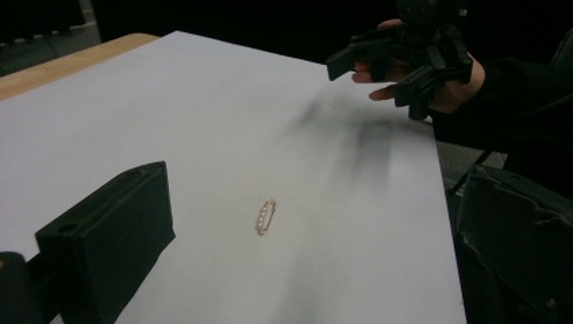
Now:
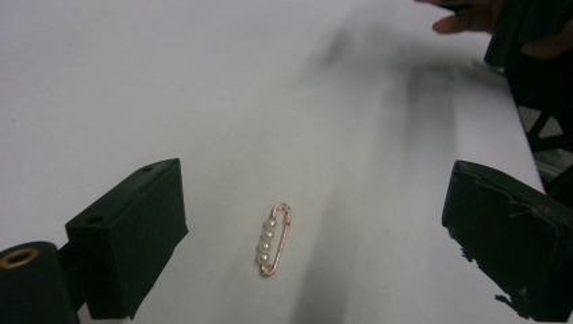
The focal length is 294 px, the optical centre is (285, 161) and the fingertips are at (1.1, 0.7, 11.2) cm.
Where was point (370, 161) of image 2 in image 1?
[329, 179]
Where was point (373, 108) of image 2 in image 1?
[333, 149]
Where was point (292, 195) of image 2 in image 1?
[277, 196]
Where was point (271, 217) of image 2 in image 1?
[264, 206]
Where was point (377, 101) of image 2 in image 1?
[336, 145]
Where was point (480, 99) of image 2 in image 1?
[410, 141]
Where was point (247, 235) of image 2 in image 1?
[249, 216]
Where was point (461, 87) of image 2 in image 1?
[398, 134]
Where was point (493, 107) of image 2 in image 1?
[420, 147]
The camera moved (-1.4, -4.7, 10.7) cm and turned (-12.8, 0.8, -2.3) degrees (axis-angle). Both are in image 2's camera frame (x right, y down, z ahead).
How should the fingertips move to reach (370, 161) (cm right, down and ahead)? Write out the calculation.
In image 1: (329, 179)
Lens distortion: small
Without the rotation = (329, 179) rotated by (12.8, -0.8, 2.3) degrees = (326, 115)
Shift in y = 115 − 161 = -46 px
Pixels from centre = 115 − 161 = -46 px
Depth = (focal length × move down − pixels from centre × move ahead) / shift = (294 × (-4.7) − (-46) × 10.7) / (-46) = (-1381.8 − (-492.2)) / (-46) = -889.6 / (-46) = 19.3 cm
Right of the camera = (x − centre x) × depth / focal length = (370 − 285) × 19.3 / 294 = 5.6 cm
Down from the camera = (y − centre y) × depth / focal length = (161 − 161) × 19.3 / 294 = 0.0 cm
Offset = (right, down, depth) − fingertips = (5.6, 0.0, 19.3) − (1.1, 0.7, 11.2) = (4.5, -0.7, 8.1) cm
Between the fingers? no
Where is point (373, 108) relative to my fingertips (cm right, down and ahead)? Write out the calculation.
In image 1: (333, 149)
Lens distortion: small
Without the rotation = (333, 149) rotated by (12.8, -0.8, 2.3) degrees = (332, 84)
Shift in x = 332 − 373 = -41 px
Pixels from centre = 332 − 285 = 47 px
Depth = (focal length × move right − pixels from centre × move ahead) / shift = (294 × (-1.4) − 47 × 10.7) / (-41) = (-411.6 − 502.9) / (-41) = -914.5 / (-41) = 22.3 cm
Right of the camera = (x − centre x) × depth / focal length = (373 − 285) × 22.3 / 294 = 6.7 cm
Down from the camera = (y − centre y) × depth / focal length = (108 − 161) × 22.3 / 294 = -4.0 cm
Offset = (right, down, depth) − fingertips = (6.7, -4.0, 22.3) − (1.1, 0.7, 11.2) = (5.6, -4.7, 11.1) cm
Between the fingers? no
